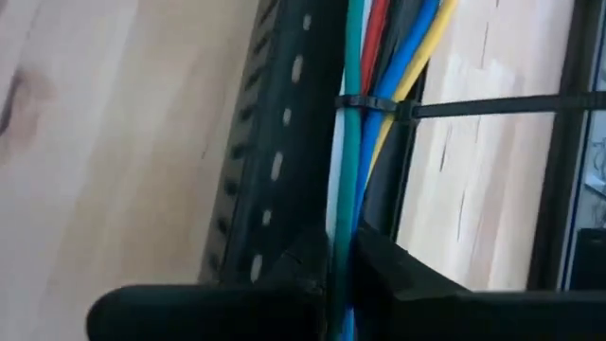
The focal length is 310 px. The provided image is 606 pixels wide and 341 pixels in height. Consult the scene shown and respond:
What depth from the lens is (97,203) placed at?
114 mm

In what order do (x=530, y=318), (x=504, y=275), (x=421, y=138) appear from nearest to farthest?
(x=530, y=318)
(x=421, y=138)
(x=504, y=275)

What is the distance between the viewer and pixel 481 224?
0.213 metres

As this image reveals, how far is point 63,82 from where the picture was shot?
0.107m

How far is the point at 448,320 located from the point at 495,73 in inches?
8.83

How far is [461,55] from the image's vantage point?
0.196 m

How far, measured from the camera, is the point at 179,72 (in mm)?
124

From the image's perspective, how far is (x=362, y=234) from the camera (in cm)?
8.6

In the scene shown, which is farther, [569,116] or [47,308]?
[569,116]

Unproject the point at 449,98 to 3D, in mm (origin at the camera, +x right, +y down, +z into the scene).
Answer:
(91, -47, 192)

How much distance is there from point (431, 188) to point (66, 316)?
0.619 ft

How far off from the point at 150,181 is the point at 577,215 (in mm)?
301

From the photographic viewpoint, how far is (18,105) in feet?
0.335

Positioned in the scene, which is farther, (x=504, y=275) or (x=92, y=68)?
(x=504, y=275)

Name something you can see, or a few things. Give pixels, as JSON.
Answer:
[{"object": "zip tie", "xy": [473, 106]}]

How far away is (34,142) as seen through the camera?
0.343ft

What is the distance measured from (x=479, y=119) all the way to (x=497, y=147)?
28mm

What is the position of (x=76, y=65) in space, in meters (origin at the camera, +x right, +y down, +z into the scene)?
(-0.082, -0.038, 0.108)
